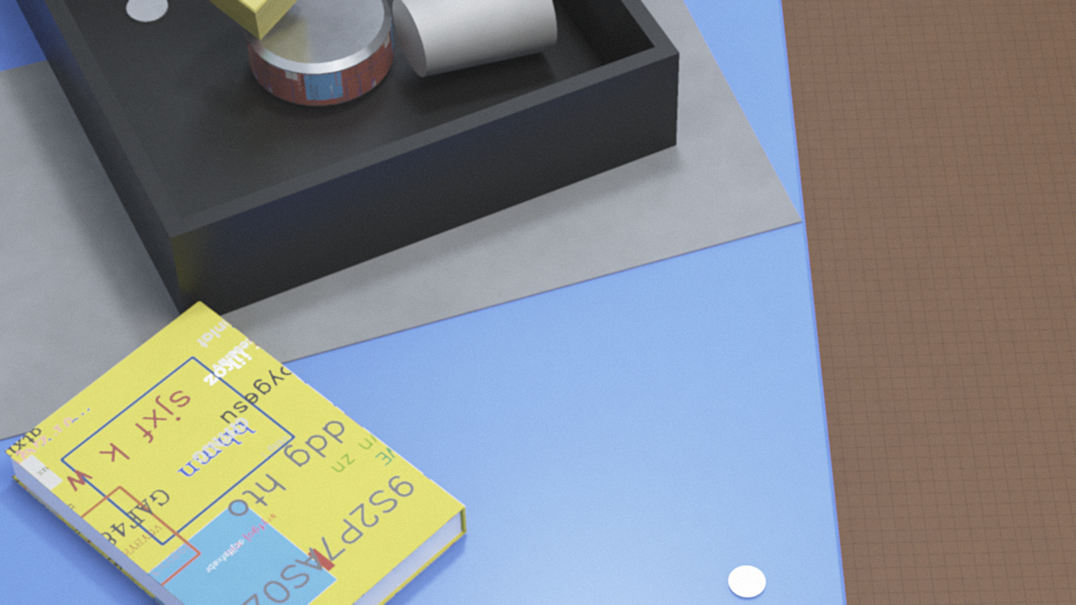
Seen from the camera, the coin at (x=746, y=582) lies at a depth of 4 feet.
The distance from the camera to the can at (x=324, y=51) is 5 feet.
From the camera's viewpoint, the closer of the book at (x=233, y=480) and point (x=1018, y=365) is the book at (x=233, y=480).
